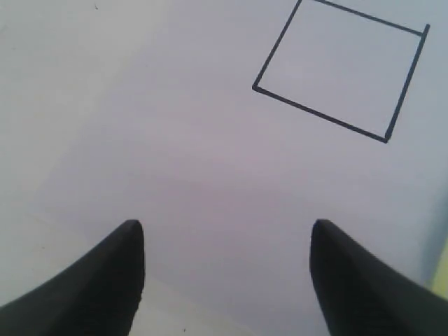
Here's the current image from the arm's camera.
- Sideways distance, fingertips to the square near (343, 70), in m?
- Right 0.084 meters
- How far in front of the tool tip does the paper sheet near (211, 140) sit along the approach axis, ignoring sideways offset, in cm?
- 11.6 centimeters
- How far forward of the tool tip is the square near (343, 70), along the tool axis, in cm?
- 15.1 centimeters
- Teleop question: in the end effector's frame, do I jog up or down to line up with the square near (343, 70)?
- Up
